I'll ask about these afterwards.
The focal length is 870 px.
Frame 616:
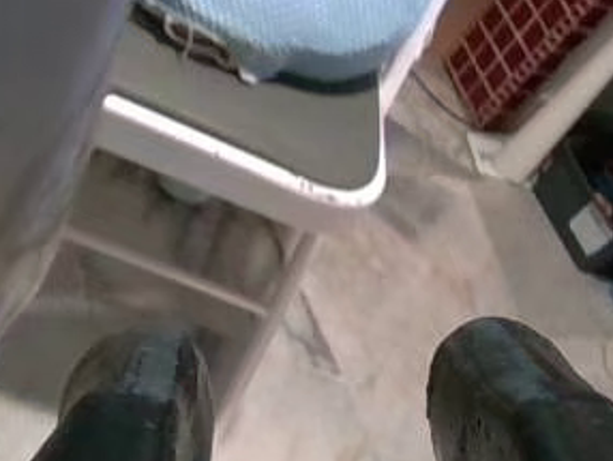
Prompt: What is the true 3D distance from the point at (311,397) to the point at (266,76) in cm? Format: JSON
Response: {"value_cm": 48.5}

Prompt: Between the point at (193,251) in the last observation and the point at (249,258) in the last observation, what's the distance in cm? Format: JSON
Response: {"value_cm": 7.9}

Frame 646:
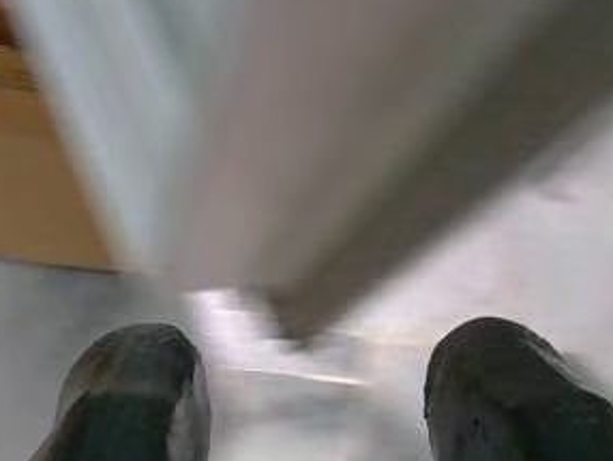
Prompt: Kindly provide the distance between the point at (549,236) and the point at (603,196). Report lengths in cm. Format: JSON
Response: {"value_cm": 7.7}

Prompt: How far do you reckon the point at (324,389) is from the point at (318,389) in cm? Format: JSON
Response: {"value_cm": 0.6}

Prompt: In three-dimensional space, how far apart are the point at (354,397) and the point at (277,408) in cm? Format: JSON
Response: {"value_cm": 7.2}

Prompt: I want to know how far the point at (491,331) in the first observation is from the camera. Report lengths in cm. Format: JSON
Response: {"value_cm": 9.7}

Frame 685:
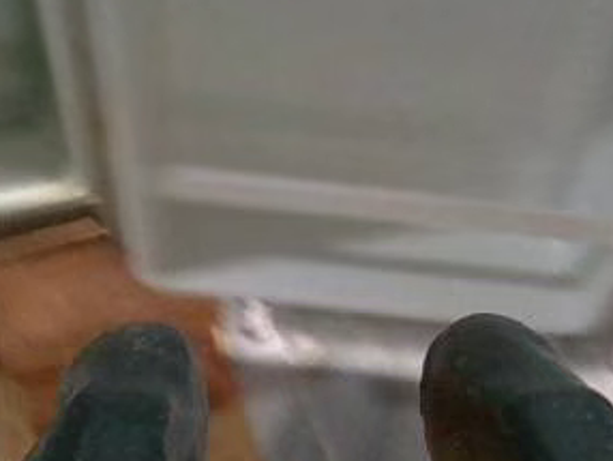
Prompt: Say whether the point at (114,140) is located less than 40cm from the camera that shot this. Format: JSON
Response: {"value": false}

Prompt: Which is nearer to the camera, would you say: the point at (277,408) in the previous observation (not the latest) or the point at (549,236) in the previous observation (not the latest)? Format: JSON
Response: {"value": "point at (277,408) in the previous observation (not the latest)"}

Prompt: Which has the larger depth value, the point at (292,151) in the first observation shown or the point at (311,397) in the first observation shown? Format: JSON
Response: {"value": "point at (311,397) in the first observation shown"}

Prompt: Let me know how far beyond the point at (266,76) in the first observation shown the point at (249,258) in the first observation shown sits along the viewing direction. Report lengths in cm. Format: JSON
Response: {"value_cm": 42.2}

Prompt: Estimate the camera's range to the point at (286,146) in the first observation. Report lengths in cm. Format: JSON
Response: {"value_cm": 67.5}

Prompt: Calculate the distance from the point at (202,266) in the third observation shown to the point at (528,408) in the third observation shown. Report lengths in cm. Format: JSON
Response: {"value_cm": 58.3}

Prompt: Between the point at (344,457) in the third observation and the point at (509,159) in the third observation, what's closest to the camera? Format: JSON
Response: {"value": "point at (509,159) in the third observation"}

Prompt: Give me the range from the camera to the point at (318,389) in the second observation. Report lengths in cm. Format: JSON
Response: {"value_cm": 75.4}

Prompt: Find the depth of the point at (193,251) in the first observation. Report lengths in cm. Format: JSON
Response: {"value_cm": 109.1}

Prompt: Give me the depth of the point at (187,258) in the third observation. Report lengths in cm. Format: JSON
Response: {"value_cm": 63.9}

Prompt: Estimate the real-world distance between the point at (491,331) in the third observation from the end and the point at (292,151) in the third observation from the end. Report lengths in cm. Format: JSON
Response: {"value_cm": 58.6}

